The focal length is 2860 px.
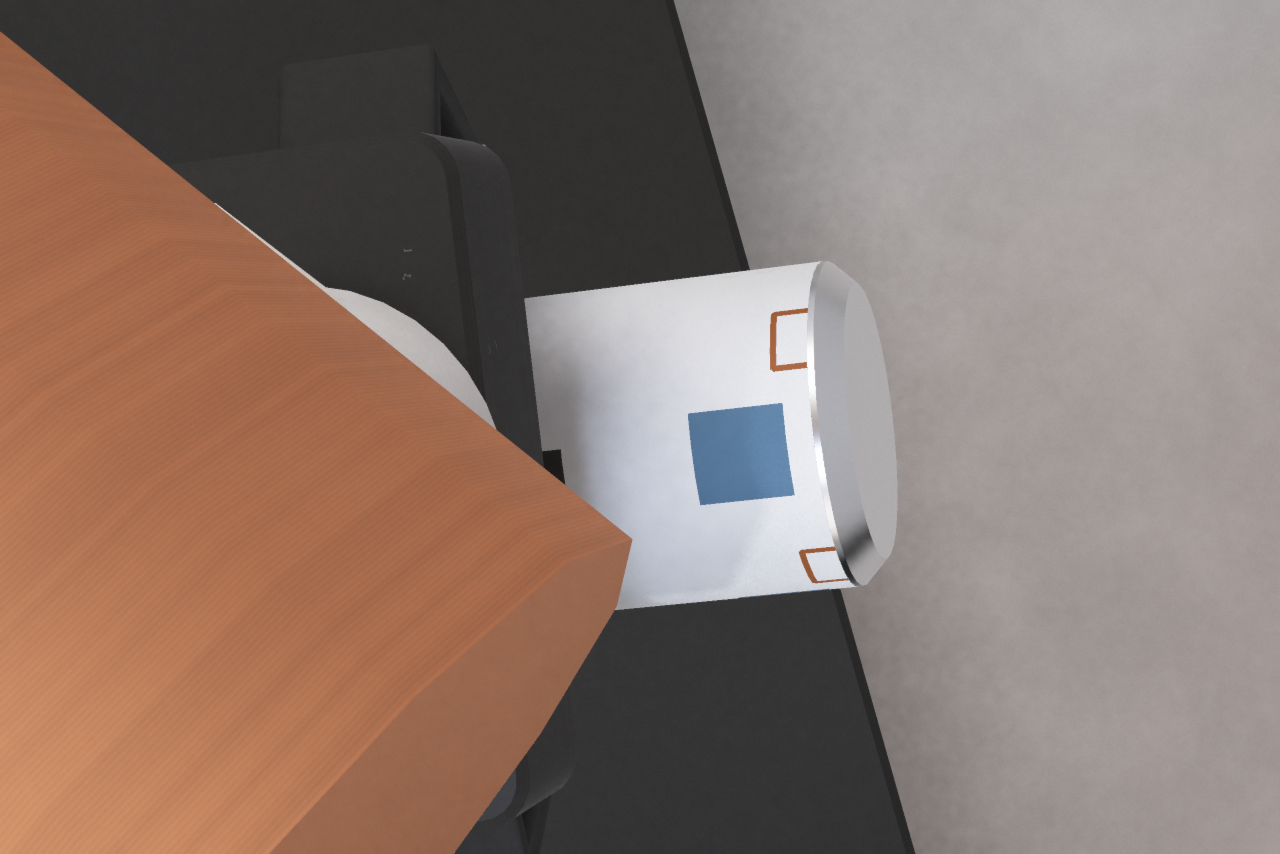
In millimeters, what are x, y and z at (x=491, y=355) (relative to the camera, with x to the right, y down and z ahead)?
(-21, -10, 402)

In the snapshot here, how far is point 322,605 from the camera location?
0.214m

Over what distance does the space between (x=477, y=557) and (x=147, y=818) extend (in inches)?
1.44

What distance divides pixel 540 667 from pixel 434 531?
37mm

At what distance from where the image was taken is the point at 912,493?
4.409 feet

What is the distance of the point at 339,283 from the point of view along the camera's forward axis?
39.9 centimetres

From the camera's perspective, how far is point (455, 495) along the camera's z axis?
0.230 meters

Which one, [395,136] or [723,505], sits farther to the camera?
[723,505]

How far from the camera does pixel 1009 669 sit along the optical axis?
132.9 centimetres

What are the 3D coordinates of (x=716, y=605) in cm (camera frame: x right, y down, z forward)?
(1.7, 4.0, 63.4)

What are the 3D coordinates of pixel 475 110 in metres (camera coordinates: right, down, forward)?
(-0.038, -0.072, 0.654)

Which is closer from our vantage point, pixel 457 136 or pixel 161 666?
pixel 161 666

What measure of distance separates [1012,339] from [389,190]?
0.977 m

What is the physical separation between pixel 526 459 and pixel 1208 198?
1.140m

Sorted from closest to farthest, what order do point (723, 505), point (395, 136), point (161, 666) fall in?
point (161, 666) < point (395, 136) < point (723, 505)

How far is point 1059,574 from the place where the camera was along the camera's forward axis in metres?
1.334

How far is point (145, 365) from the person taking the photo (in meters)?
0.224

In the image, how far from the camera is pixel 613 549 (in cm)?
24.9

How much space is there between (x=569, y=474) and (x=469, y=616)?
0.228 metres

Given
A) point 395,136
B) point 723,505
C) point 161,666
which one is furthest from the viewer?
point 723,505

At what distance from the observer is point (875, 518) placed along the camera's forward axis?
457 mm
